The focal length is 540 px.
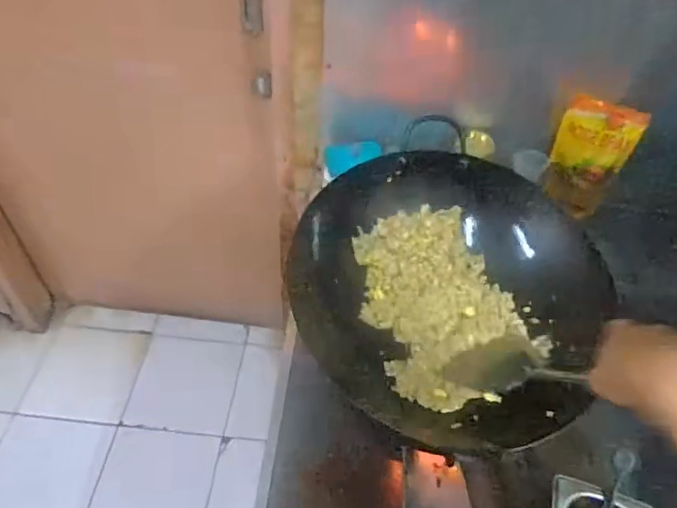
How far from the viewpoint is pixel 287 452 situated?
69.0 centimetres

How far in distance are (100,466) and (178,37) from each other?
115.4 cm

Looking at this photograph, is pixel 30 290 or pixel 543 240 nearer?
pixel 543 240

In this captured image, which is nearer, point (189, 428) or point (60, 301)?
point (189, 428)

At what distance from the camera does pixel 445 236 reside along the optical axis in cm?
74.6

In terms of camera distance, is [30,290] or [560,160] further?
[30,290]

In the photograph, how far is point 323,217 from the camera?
2.255 ft

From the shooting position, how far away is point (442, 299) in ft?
2.28

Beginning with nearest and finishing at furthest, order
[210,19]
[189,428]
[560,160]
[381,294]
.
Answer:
1. [381,294]
2. [560,160]
3. [210,19]
4. [189,428]

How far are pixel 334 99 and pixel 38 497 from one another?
1282 mm

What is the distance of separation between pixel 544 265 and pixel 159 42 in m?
1.10

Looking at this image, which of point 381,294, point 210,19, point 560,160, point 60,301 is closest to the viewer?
point 381,294

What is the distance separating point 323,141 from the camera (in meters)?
1.03

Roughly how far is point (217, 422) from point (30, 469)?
493 mm

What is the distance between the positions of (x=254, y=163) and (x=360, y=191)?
801 mm

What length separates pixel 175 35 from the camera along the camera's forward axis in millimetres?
1362

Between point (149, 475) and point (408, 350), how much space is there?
3.630 ft

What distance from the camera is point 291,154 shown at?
1079 millimetres

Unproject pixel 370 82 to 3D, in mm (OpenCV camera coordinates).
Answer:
(56, -301, 947)

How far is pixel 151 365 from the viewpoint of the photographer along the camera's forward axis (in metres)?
1.66

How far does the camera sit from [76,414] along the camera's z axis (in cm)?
155.0

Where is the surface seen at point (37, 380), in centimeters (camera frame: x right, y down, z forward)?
(-89.0, 37.3, 161.8)

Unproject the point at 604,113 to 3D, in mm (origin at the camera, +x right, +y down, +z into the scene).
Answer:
(433, -229, 882)
